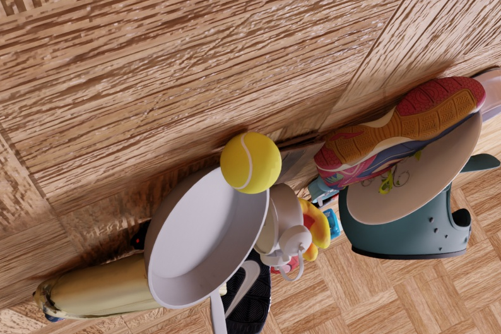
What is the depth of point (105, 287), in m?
0.79
